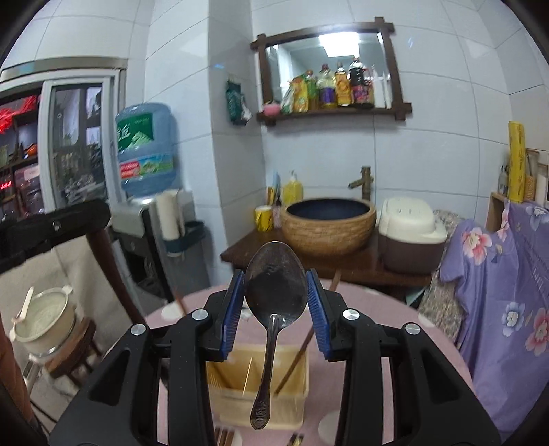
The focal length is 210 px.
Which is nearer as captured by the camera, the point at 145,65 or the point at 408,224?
the point at 408,224

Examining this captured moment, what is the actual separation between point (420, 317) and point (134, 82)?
1.534 m

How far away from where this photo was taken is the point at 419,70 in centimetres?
62.6

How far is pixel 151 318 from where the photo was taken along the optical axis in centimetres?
45.7

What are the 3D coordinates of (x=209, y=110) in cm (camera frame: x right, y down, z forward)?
(-25.8, -43.2, 71.6)

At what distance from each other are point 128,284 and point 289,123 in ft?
3.909

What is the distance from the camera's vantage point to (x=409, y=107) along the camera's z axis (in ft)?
2.293

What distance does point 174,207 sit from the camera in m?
0.681

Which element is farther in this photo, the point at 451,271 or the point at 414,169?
the point at 414,169

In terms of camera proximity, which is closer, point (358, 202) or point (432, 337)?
point (432, 337)

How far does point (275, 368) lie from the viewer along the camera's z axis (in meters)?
0.225

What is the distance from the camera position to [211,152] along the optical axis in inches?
30.42

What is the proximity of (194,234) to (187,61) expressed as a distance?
77.0 cm

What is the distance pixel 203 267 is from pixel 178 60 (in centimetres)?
102.1

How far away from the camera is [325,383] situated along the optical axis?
28.0 centimetres

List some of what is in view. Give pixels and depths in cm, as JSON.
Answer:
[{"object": "rice cooker", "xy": [412, 237], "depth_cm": 48.2}, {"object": "all-metal spoon", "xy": [276, 285], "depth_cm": 10.6}, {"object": "pink table", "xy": [377, 309], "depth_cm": 44.1}, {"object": "woven basin", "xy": [328, 225], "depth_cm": 64.5}]

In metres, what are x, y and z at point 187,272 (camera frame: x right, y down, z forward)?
(-0.396, 0.233, 0.881)

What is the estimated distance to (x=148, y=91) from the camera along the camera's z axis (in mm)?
824
